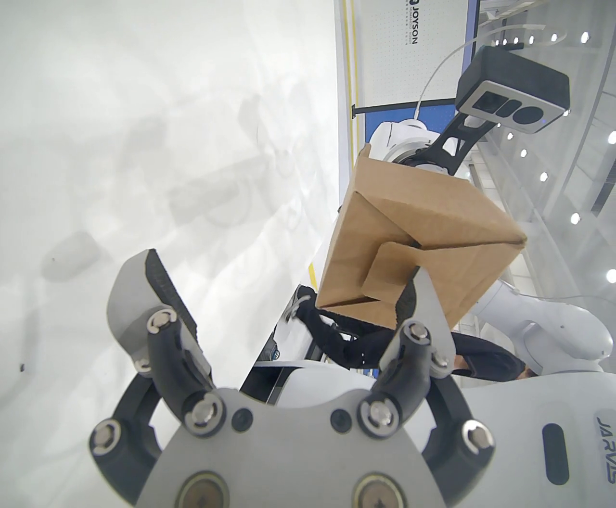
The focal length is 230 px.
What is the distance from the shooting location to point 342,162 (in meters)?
2.641

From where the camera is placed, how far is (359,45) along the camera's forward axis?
2.239 meters

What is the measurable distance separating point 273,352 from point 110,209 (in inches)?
33.85

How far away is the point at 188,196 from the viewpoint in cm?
20.5

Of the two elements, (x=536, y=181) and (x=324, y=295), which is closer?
(x=324, y=295)

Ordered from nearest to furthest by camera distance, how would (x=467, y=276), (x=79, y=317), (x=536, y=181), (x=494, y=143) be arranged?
1. (x=467, y=276)
2. (x=79, y=317)
3. (x=536, y=181)
4. (x=494, y=143)

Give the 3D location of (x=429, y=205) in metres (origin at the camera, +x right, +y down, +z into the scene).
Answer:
(0.061, -0.024, 0.103)

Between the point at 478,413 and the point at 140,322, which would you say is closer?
the point at 140,322

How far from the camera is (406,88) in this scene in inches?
90.33

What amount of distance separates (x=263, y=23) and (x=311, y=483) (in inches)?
15.03

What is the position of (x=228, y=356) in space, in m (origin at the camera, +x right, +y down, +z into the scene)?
(-0.086, 0.128, 0.298)

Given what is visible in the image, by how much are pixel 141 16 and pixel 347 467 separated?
25.7 cm

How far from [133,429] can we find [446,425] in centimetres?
9.5

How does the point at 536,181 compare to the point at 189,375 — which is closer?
the point at 189,375

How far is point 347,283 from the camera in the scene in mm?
136

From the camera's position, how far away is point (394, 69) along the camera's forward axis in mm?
2231

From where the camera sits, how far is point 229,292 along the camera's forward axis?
0.281 metres

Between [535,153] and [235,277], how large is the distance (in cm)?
684.5

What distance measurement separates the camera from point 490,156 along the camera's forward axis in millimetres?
5563

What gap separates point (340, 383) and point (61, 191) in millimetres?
503

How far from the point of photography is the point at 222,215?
248 mm

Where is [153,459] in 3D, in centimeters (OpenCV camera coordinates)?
(-4.0, 5.7, 6.0)

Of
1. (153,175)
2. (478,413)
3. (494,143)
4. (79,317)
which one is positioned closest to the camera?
(79,317)
